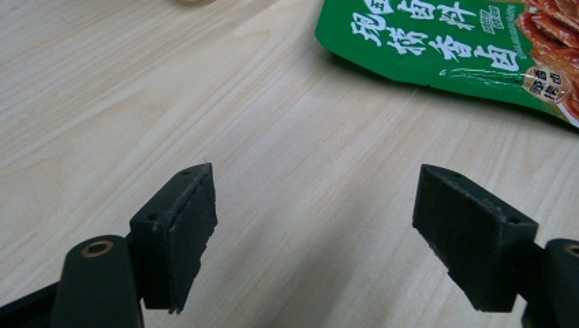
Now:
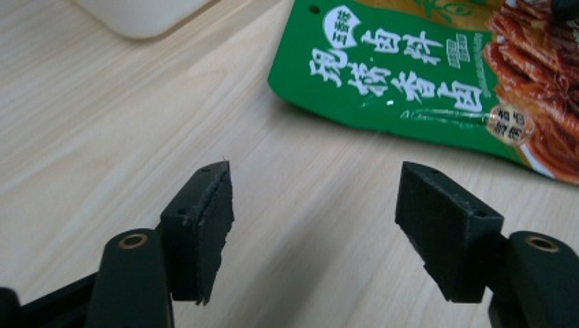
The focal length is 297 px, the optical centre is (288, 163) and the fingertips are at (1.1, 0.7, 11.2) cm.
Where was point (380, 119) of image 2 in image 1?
[420, 75]
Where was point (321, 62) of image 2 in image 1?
[361, 24]
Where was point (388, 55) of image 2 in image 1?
[424, 21]
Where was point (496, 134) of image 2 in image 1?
[533, 93]
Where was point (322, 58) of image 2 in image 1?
[362, 21]
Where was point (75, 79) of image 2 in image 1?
[131, 35]
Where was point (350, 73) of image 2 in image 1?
[389, 35]
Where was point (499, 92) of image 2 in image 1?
[534, 55]
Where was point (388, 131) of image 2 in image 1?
[428, 86]
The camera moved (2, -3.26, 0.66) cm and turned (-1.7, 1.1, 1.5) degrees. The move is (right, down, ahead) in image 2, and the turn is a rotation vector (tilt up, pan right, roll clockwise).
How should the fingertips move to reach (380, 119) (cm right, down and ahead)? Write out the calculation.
Same point in image 1: (420, 75)
Lens distortion: small
With the camera's turn undone = (420, 75) rotated by (1.7, -1.1, -1.5) degrees = (412, 63)
Parallax in y = 63 - 119 = -56 px
Pixels from centre = 63 - 163 = -100 px
Depth = (focal length * move down - pixels from centre * move ahead) / parallax = (297 * (-3.26) - (-100) * 0.66) / (-56) = (-968.22 - (-66)) / (-56) = -902.22 / (-56) = 16.1 cm
Right of the camera = (x - centre x) * depth / focal length = (380 - 288) * 16.1 / 297 = 5.0 cm
Down from the camera = (y - centre y) * depth / focal length = (119 - 163) * 16.1 / 297 = -2.4 cm
From the fingertips = (right, down, depth) - fingertips = (5.0, -2.4, 16.1) - (1.1, 0.7, 11.2) = (3.9, -3.1, 4.9) cm
Between the fingers? no
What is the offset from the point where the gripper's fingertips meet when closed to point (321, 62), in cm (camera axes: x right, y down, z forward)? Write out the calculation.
Same point in image 1: (361, 24)
Lens distortion: small
With the camera's turn undone = (361, 24) rotated by (1.7, -1.1, -1.5) degrees = (352, 12)
Parallax in y = 12 - 62 = -50 px
Pixels from centre = 12 - 163 = -151 px
Depth = (focal length * move down - pixels from centre * move ahead) / parallax = (297 * (-3.26) - (-151) * 0.66) / (-50) = (-968.22 - (-99.66)) / (-50) = -868.56 / (-50) = 17.4 cm
Right of the camera = (x - centre x) * depth / focal length = (321 - 288) * 17.4 / 297 = 1.9 cm
Down from the camera = (y - centre y) * depth / focal length = (62 - 163) * 17.4 / 297 = -5.9 cm
From the fingertips = (right, down, depth) - fingertips = (1.9, -5.9, 17.4) - (1.1, 0.7, 11.2) = (0.8, -6.6, 6.2) cm
Between the fingers? no
